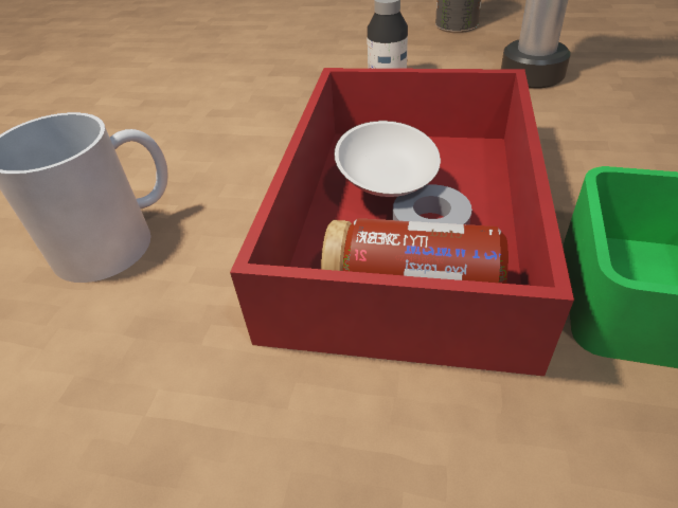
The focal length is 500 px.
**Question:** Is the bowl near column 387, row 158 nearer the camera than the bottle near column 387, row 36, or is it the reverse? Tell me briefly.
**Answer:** the bowl

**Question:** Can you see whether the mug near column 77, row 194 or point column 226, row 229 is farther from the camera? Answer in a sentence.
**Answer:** That's point column 226, row 229.

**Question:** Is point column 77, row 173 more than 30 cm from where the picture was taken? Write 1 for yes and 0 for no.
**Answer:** 1

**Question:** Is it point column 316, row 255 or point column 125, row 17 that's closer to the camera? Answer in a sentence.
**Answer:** Point column 316, row 255 sits closer.

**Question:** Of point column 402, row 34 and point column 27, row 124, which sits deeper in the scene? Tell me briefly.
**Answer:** Probably point column 402, row 34.

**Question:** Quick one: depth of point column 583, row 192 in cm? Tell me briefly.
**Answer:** Roughly 37.0 cm.

